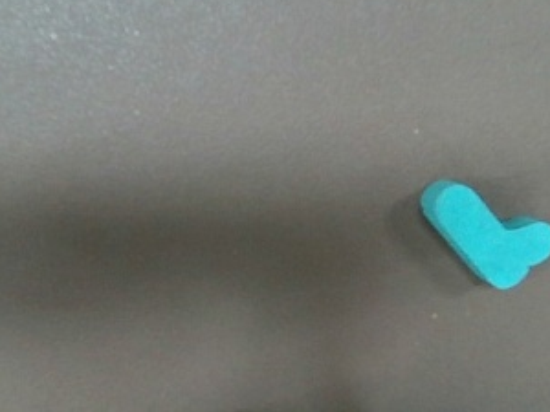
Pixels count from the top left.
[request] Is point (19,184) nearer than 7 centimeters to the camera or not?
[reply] No
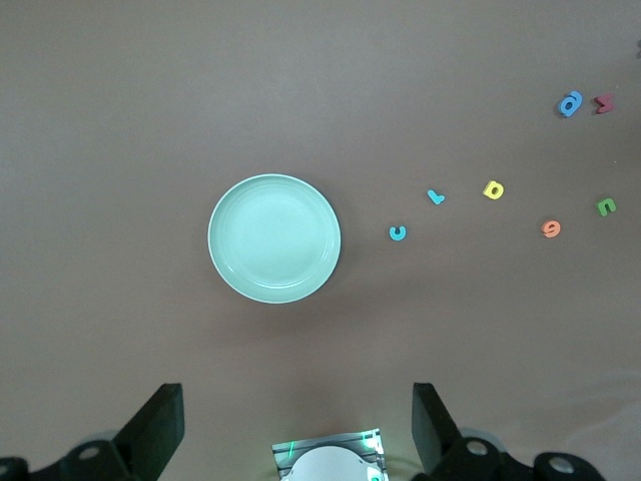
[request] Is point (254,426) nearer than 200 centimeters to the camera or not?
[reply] Yes
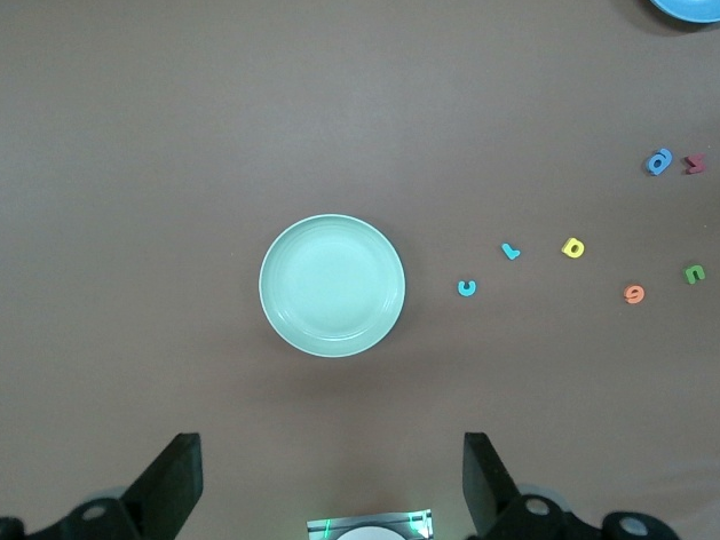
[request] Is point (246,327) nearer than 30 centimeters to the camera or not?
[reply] No
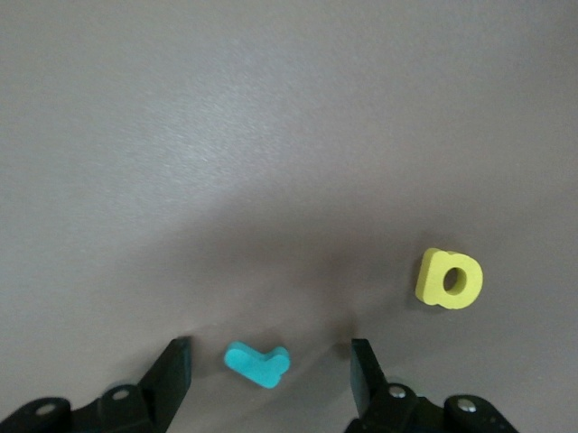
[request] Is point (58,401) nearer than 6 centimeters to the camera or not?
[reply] No
